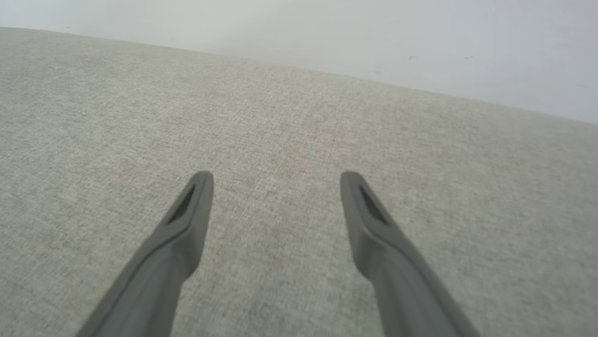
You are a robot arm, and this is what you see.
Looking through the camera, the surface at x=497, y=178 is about 6.9in away.
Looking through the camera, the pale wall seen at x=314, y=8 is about 17.8in away.
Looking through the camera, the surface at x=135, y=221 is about 5.2in away.
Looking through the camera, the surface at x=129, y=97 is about 8.6in away.
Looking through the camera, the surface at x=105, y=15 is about 22.6in away.
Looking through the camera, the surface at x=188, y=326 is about 4.0in away.
